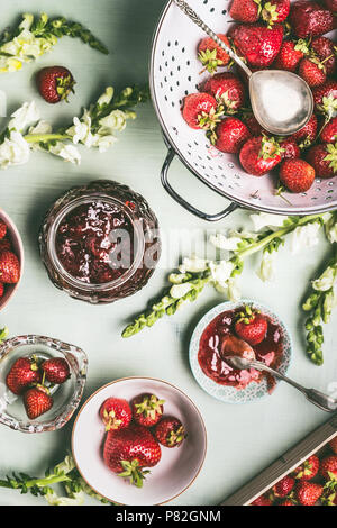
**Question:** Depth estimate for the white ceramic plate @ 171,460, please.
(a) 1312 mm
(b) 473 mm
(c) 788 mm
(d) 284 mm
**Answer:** (c) 788 mm

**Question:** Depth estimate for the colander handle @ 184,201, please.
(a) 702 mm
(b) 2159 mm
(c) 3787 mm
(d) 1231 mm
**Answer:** (a) 702 mm

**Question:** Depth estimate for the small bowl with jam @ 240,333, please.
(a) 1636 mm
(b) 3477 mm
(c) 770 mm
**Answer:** (c) 770 mm

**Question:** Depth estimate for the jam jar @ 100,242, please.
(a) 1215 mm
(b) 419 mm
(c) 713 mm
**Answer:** (c) 713 mm

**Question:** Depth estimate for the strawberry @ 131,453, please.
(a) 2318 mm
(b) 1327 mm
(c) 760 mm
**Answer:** (c) 760 mm

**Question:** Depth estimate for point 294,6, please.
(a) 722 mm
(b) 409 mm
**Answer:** (a) 722 mm

